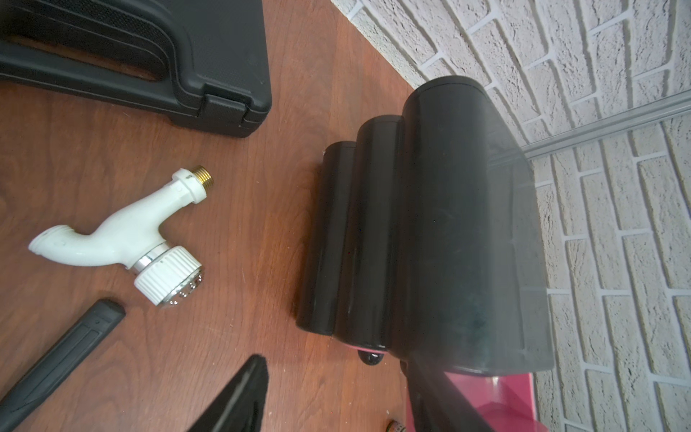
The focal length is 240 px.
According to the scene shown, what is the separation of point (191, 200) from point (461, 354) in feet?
0.700

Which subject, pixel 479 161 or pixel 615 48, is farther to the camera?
pixel 615 48

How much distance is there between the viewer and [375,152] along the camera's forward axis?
9.06 inches

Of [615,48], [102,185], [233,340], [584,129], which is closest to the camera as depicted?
[102,185]

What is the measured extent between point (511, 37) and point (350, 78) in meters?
0.315

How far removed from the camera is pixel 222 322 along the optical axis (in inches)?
8.40

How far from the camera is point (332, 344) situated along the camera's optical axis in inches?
11.32

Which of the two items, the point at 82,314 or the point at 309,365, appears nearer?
the point at 82,314

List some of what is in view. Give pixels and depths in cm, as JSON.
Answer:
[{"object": "white plastic tap", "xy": [123, 239], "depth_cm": 16.1}]

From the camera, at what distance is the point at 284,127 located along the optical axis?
285mm

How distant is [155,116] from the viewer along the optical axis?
0.201 meters

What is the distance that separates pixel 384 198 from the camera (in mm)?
211

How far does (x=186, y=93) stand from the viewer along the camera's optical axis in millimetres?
170

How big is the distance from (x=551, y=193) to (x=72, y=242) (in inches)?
34.84

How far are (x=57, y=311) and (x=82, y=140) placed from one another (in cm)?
10.8

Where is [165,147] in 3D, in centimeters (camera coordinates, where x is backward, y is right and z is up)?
(-20.3, -14.7, 5.8)

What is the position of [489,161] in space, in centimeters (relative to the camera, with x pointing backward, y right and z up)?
(-17.3, 10.6, 4.0)

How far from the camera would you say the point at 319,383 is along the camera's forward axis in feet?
0.879
